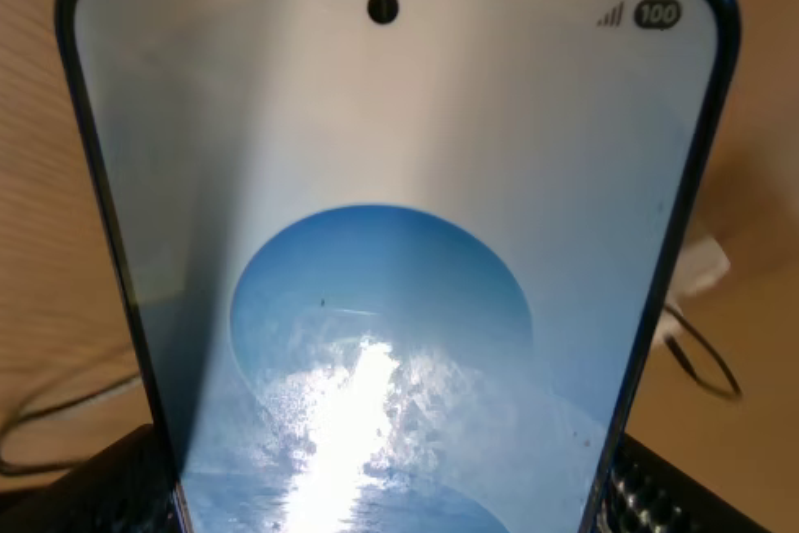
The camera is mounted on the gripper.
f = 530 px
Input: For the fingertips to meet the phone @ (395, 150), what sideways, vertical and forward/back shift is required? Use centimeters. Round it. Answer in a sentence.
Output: It needs 0 cm right, 6 cm up and 1 cm back.
